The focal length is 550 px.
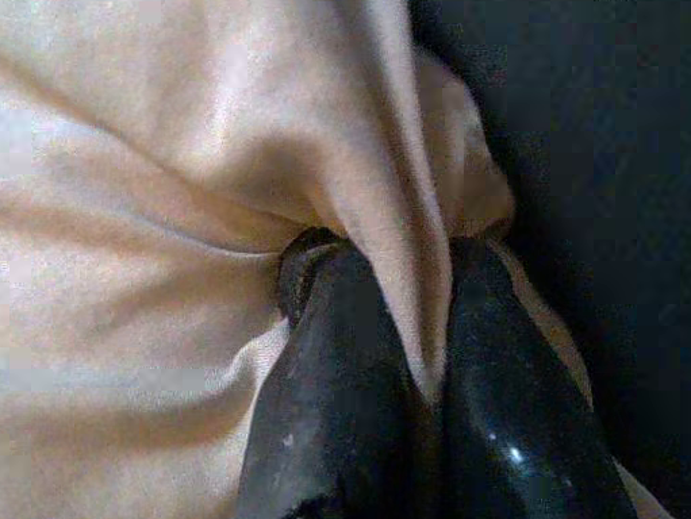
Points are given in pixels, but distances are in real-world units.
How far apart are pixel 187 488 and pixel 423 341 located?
4.4 centimetres

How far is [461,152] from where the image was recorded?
8.8 cm

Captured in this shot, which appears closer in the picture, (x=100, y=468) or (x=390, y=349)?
(x=390, y=349)

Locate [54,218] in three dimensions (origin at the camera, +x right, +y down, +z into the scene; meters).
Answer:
(-0.048, -0.007, 0.091)

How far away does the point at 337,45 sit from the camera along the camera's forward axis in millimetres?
74

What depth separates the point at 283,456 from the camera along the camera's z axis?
5.5cm

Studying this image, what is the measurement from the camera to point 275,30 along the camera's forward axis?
0.237ft

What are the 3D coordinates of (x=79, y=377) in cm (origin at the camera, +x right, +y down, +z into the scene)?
(-4.1, 1.8, 8.7)

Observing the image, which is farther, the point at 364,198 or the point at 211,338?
the point at 211,338

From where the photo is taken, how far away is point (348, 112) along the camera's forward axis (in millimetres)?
71

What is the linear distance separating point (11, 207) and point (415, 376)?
0.241 ft

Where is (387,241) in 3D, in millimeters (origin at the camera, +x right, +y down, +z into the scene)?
(5, -2, 67)

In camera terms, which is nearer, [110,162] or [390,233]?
[390,233]

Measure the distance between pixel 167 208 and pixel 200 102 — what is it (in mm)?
19

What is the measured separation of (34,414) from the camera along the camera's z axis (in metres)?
0.084

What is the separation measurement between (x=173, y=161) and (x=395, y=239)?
3.9cm

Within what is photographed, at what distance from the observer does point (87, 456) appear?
8.3 cm

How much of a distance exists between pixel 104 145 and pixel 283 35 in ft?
0.118

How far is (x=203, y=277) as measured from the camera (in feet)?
0.299

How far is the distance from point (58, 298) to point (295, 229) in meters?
0.040

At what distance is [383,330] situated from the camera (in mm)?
63
